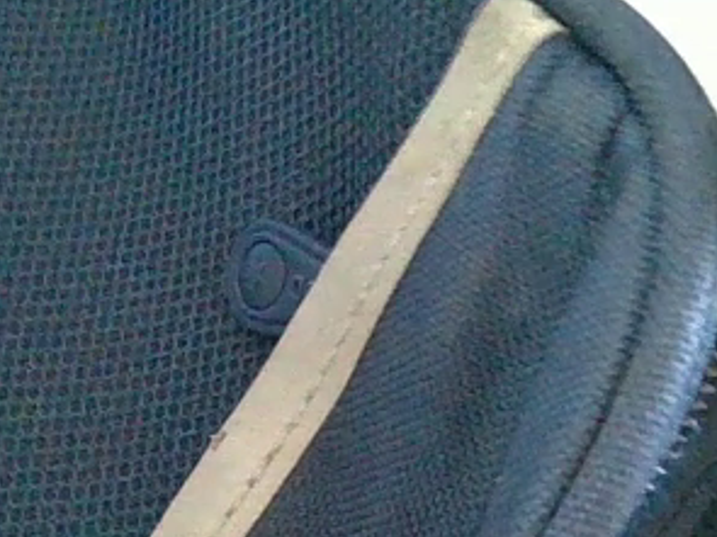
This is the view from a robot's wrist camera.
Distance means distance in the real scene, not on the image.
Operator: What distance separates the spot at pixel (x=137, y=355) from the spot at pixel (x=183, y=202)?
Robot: ~2.2 cm
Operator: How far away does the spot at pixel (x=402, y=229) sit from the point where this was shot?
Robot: Estimated at 11.5 cm.
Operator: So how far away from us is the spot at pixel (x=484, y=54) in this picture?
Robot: Around 11.1 cm.
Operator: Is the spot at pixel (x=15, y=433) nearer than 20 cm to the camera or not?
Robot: Yep.
